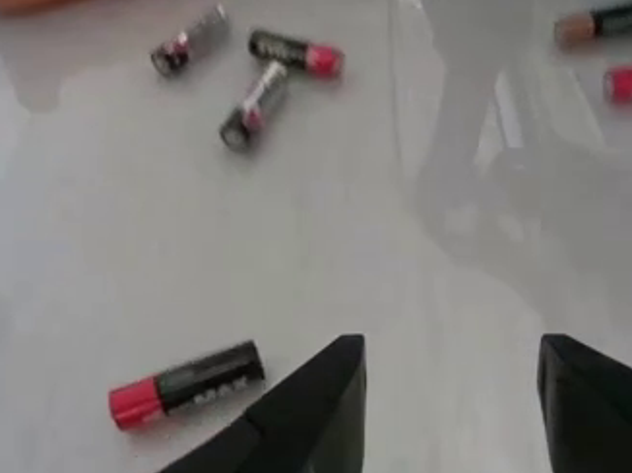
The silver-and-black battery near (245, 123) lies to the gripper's left.
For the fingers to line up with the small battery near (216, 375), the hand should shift 2.6 inches left.
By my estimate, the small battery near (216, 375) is 8.1 inches from the camera.
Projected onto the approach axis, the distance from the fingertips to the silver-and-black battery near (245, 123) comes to 7.4 inches.
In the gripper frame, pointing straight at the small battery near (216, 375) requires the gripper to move down.
